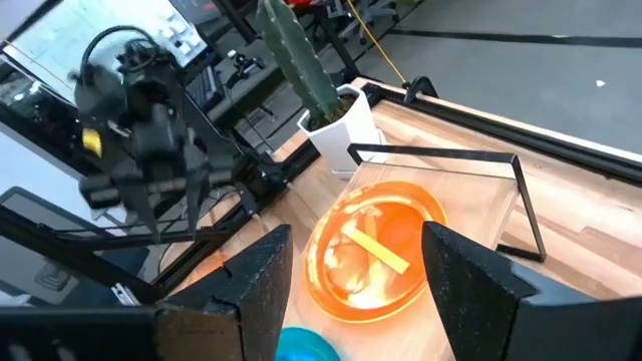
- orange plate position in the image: <401, 229>
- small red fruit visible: No
